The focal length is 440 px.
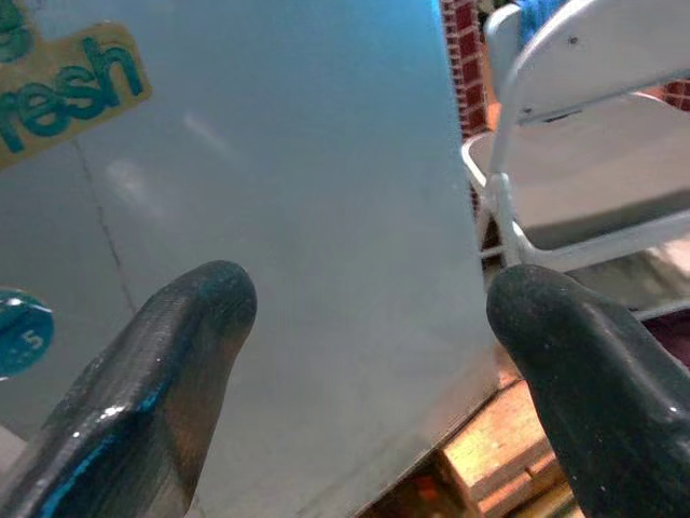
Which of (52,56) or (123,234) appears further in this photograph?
(123,234)

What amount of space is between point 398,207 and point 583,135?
1.895ft

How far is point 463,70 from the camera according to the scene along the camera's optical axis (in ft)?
2.915

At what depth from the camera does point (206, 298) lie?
0.079 meters

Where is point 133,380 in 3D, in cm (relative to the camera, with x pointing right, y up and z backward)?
(-3.0, -1.7, -6.1)

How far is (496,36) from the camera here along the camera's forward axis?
2.550 feet

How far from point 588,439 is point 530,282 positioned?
0.101 ft

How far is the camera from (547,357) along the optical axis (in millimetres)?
81

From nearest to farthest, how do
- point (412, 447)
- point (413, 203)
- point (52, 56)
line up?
point (52, 56) < point (413, 203) < point (412, 447)

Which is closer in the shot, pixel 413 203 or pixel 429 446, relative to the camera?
pixel 413 203

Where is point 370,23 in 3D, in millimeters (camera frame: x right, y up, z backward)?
(18, 202, -369)

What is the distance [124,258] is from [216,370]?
0.938 feet

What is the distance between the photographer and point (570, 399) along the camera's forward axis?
7.4 centimetres

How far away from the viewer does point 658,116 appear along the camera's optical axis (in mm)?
820

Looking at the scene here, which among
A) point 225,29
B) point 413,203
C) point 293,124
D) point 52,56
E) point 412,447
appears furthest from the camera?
point 412,447

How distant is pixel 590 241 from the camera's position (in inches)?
26.22

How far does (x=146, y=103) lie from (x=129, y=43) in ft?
0.121

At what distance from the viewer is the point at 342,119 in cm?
38.9

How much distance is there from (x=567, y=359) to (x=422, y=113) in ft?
1.297

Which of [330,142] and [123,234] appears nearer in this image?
[123,234]

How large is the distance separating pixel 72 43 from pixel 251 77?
117 millimetres

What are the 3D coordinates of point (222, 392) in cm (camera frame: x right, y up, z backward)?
(-2.6, -2.7, -8.9)

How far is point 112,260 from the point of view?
0.322 meters
